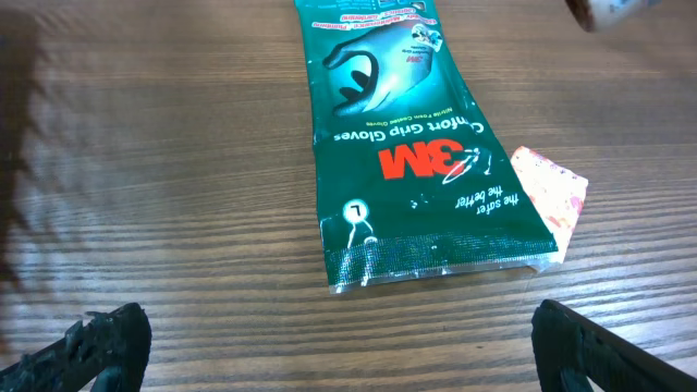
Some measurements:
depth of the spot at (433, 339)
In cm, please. around 21.0 centimeters
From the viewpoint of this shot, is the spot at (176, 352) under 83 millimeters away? no
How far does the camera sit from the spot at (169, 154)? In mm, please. around 249 millimeters
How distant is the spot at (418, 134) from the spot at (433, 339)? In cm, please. around 13.5 centimeters
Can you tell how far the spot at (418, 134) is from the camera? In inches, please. around 9.8 inches
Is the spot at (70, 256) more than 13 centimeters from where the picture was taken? yes
